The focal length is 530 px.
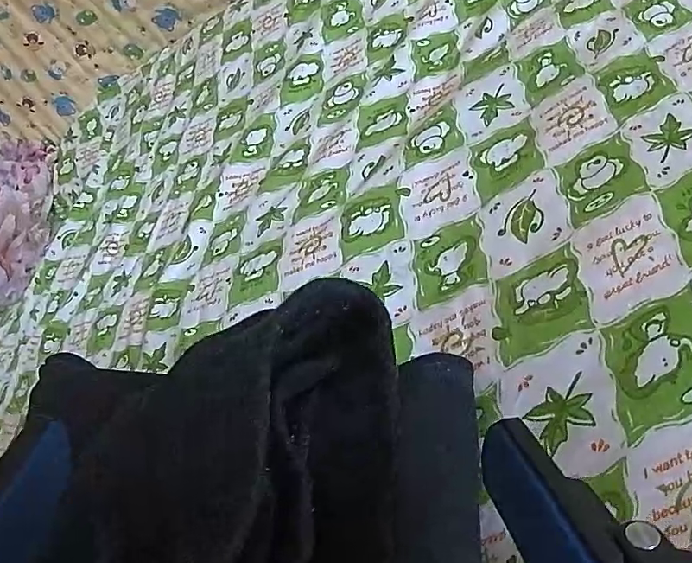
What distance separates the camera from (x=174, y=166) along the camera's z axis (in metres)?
0.48

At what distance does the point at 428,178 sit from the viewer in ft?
0.97

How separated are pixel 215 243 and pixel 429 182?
171 mm

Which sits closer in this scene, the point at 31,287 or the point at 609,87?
the point at 609,87

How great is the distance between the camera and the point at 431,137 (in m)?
0.31

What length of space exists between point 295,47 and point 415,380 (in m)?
0.36

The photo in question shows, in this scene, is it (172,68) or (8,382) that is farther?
(172,68)

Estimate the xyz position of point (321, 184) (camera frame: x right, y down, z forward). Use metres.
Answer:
(-0.016, -0.065, 0.353)

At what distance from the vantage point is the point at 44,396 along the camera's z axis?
0.26 m

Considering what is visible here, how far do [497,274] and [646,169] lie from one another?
0.08m

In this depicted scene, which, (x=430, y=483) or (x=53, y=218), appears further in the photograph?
(x=53, y=218)

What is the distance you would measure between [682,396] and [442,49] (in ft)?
1.00

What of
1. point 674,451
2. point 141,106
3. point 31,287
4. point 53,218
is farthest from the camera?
point 53,218

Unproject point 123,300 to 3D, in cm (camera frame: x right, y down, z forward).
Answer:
(-18.1, 1.6, 40.8)

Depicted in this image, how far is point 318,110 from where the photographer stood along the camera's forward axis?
40.3 centimetres

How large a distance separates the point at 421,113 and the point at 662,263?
0.21m

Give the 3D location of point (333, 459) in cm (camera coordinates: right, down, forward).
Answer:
(-0.3, 5.0, 14.3)

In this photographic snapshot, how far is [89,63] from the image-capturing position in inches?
23.46

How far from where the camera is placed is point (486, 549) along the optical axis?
0.16 meters

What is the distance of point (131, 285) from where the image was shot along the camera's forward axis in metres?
0.41

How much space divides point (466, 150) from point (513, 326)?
121 millimetres

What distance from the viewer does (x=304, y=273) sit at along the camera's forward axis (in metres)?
0.30

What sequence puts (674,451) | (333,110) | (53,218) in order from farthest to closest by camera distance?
1. (53,218)
2. (333,110)
3. (674,451)
